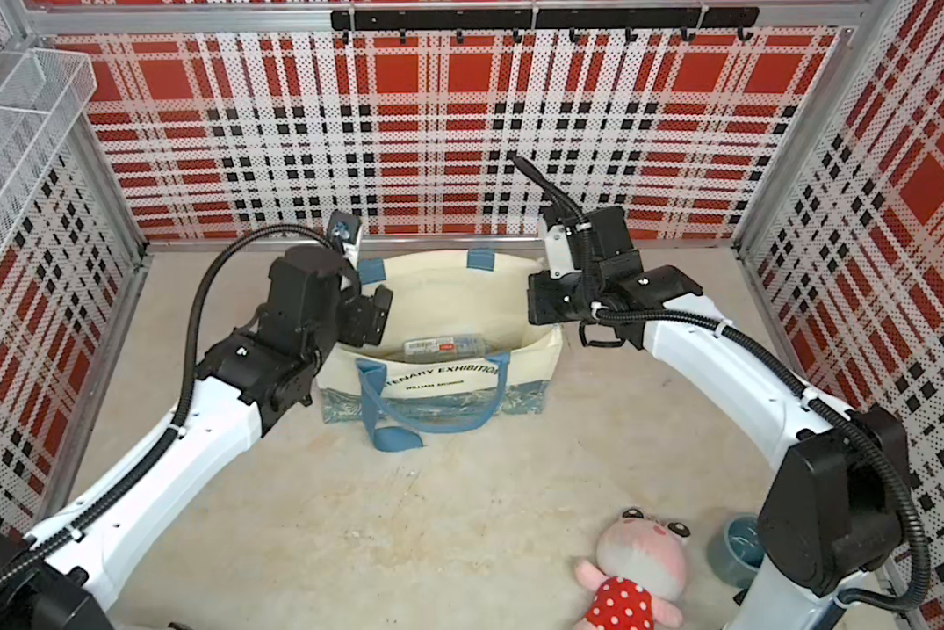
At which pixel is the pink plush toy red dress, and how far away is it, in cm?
(637, 575), 78.6 cm
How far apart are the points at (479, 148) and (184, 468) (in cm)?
82.0
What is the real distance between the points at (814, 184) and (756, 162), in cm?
10.4
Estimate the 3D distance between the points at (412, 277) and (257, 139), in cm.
41.2
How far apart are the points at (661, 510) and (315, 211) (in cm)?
79.2
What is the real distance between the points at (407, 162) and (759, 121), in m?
0.598
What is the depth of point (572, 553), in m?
0.871
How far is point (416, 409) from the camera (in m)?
0.999
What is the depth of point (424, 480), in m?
0.934
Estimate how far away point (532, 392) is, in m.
0.979
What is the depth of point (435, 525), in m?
0.899
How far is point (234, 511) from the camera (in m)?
0.912
